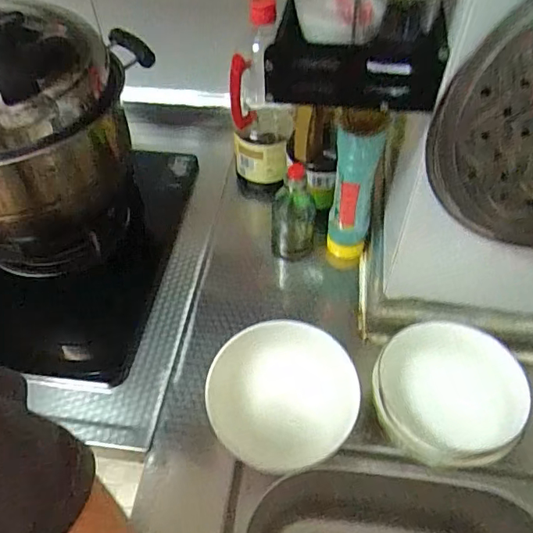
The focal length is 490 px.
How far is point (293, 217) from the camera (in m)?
0.64
